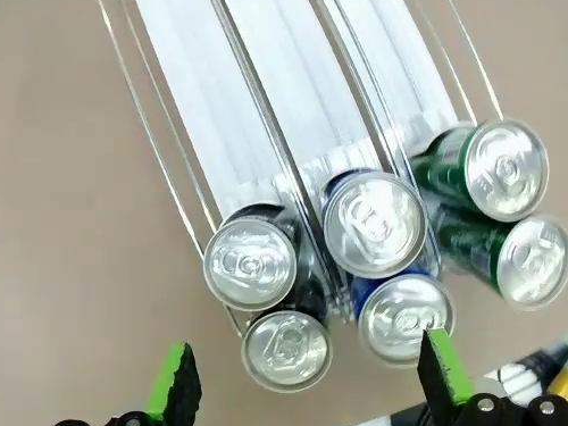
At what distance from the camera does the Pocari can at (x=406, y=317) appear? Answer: Looks like 20.1 centimetres.
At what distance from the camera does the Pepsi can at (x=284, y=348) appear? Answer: Looks like 22.7 centimetres.
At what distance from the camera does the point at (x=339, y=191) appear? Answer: Looks like 20.3 centimetres.
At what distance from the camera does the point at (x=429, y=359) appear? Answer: Looks like 13.1 centimetres.
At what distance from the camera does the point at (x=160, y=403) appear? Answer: Looks like 11.2 centimetres.
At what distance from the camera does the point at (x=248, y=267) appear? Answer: Looks like 22.3 centimetres.
